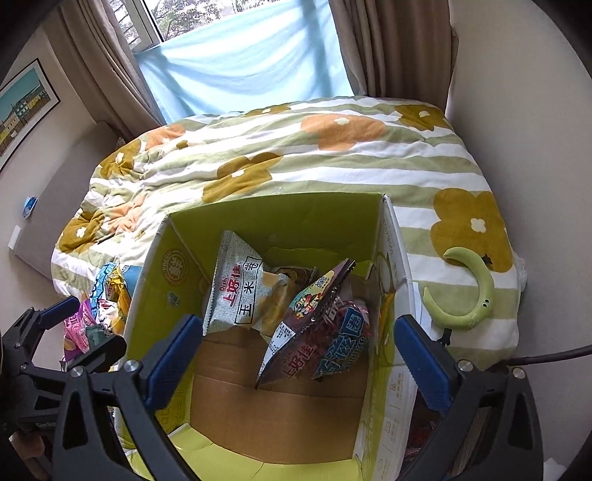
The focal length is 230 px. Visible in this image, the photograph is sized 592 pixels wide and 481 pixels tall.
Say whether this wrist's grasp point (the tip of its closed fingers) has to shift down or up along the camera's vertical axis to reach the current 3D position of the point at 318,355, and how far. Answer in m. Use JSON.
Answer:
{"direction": "down", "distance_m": 0.043}

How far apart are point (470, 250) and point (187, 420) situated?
635 millimetres

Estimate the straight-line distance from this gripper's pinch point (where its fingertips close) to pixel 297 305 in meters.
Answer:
0.051

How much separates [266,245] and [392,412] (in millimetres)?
213

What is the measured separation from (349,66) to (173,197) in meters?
1.029

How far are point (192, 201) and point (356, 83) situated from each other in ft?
3.303

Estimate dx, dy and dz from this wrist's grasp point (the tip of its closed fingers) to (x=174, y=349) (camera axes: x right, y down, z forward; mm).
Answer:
(-51, 4, -53)

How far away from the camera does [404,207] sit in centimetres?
53.7

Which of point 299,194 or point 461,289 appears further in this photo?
point 461,289

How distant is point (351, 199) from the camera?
20.0cm

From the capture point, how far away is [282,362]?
15.2 cm

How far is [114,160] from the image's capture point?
0.909 metres

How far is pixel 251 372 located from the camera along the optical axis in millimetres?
247

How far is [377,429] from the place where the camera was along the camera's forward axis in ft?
0.446

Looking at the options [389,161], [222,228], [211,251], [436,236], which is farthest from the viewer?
[389,161]

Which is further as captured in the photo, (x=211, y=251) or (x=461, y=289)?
(x=461, y=289)

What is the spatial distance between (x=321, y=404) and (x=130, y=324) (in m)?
0.223

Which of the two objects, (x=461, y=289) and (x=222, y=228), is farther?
(x=461, y=289)

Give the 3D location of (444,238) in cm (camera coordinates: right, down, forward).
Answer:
(35.6, -3.2, 46.3)

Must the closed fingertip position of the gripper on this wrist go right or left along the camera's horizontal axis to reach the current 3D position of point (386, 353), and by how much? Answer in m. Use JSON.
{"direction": "right", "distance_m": 0.074}

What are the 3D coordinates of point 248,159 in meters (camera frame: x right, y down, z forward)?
(-0.173, -0.325, 0.741)

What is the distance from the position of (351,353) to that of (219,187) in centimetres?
68.3

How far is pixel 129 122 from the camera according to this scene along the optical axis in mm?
1013

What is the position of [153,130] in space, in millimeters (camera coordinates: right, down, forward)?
(-835, -701, 981)

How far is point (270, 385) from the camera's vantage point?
0.772ft

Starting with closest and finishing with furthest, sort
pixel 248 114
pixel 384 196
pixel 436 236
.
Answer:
1. pixel 384 196
2. pixel 436 236
3. pixel 248 114

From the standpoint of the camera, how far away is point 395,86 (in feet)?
2.856
